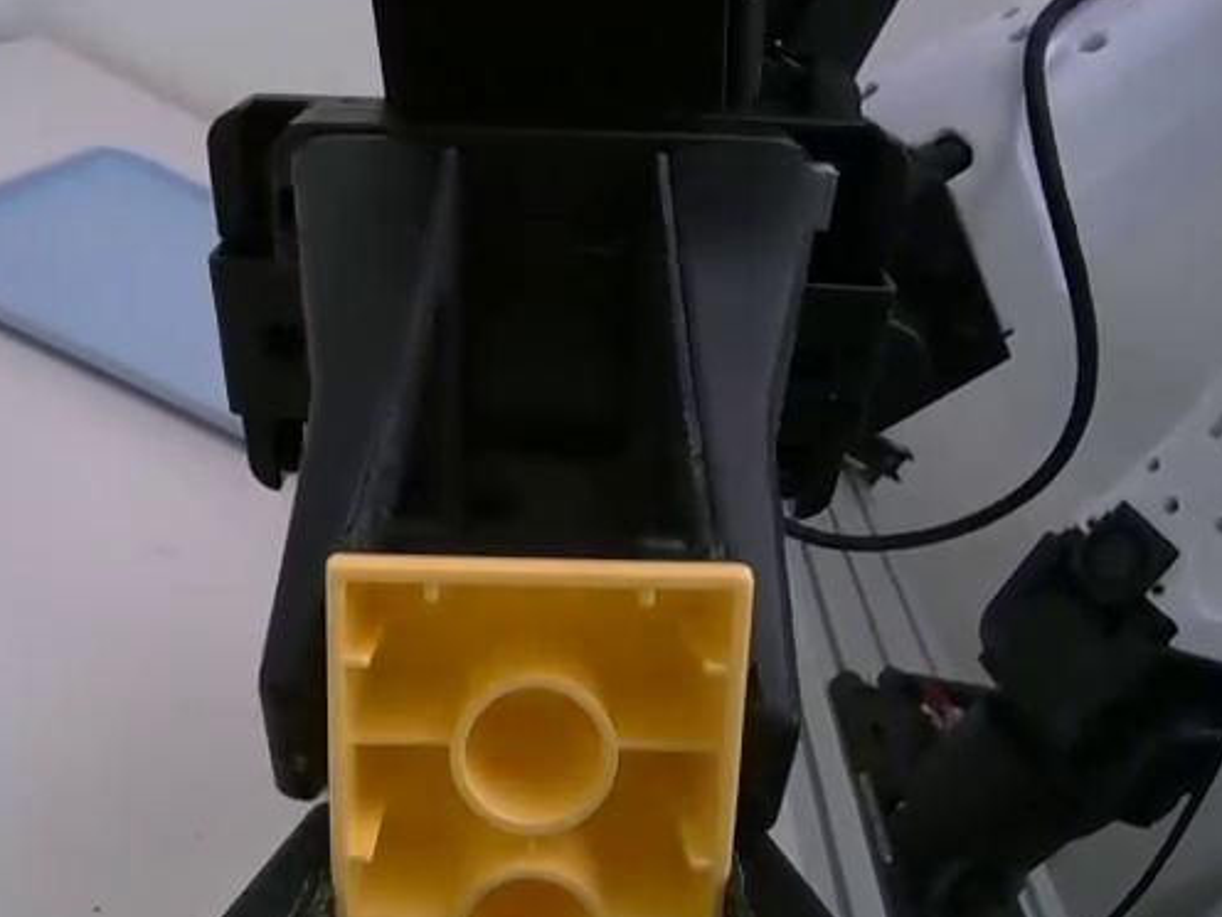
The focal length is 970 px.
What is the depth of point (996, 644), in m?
0.390
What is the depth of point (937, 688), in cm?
53.0
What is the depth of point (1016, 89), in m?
0.234
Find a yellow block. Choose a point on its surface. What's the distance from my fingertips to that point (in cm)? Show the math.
Where the fingertips would meet: at (511, 859), depth ~ 9.5 cm
Yellow block: at (538, 831), depth ~ 7.5 cm
Forward = object depth - fingertip depth = 7.5 - 9.5 = -2.0 cm
Right of the fingertips ~ 0.2 cm
Down from the fingertips ~ -0.9 cm
Distance = sqrt(forward**2 + right**2 + down**2) = sqrt((-2.0)**2 + 0.2**2 + (-0.9)**2) = 2.2 cm
